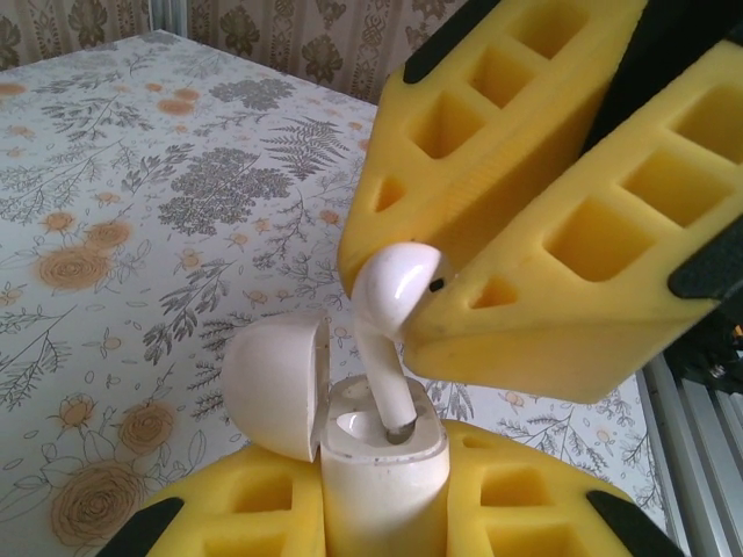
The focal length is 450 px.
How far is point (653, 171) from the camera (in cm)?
6.2
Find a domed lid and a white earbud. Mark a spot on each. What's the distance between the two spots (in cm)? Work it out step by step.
Domed lid: at (276, 359), depth ≈ 6.7 cm
White earbud: at (403, 273), depth ≈ 6.3 cm
Gap across the image ≈ 2.2 cm
Depth gap = 6.7 - 6.3 = 0.4 cm
Straight-line distance = sqrt(gap across the image^2 + depth gap^2) = sqrt(2.2^2 + 0.4^2) = 2.2 cm
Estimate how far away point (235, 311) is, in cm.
32.5
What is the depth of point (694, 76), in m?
0.061
